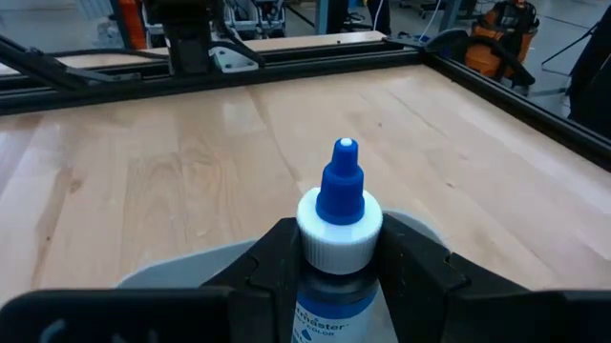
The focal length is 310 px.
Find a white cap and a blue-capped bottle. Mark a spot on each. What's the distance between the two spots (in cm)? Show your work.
White cap: pixel (338, 244), depth ≈ 8.8 cm
Blue-capped bottle: pixel (338, 209), depth ≈ 9.0 cm
Difference in the image plane ≈ 1.0 cm
Depth difference = 9.0 − 8.8 = 0.2 cm
Straight-line distance = √(difference in the image plane² + depth difference²) = √(1.0² + 0.2²) = 1.0 cm
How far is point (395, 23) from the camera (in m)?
3.315
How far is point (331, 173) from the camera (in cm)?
9.0
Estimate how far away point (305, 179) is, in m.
0.283
